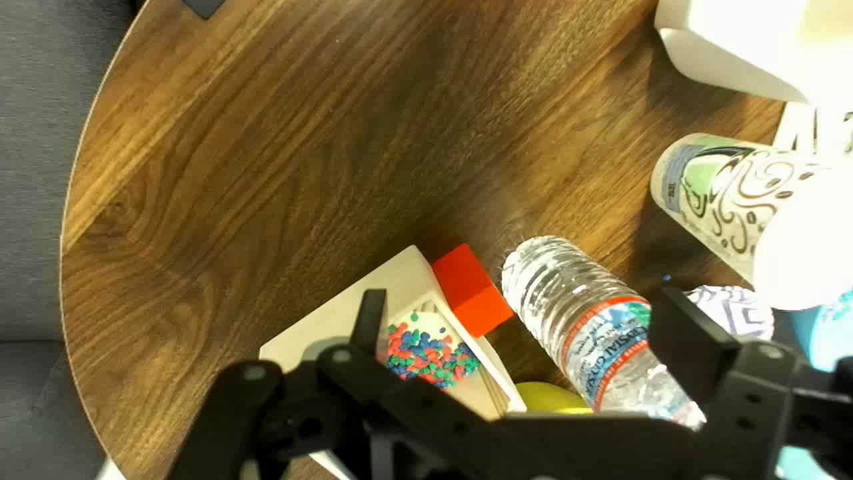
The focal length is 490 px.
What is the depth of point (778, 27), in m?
0.220
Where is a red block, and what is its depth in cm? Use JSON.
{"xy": [472, 290], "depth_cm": 30.1}
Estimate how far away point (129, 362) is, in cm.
33.0
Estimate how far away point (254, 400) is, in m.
0.098
